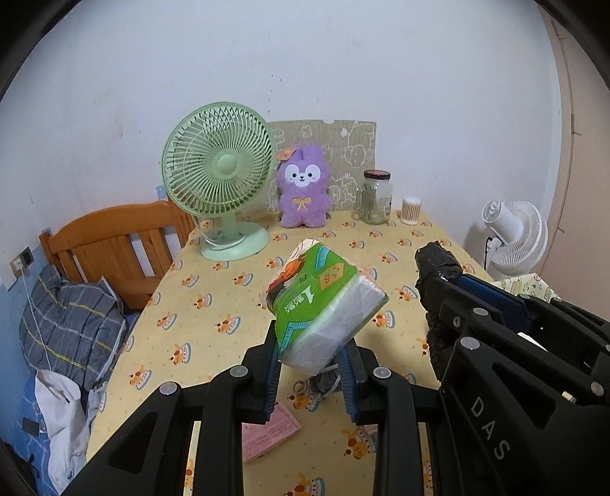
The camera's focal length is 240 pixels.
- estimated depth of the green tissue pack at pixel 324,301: 9.5 centimetres
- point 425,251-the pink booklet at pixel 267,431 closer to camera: point 425,251
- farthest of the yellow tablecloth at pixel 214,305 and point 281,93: point 281,93
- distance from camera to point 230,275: 44.4 centimetres
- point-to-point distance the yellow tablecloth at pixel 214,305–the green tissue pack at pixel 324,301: 32.5 centimetres
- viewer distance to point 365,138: 58.9 centimetres
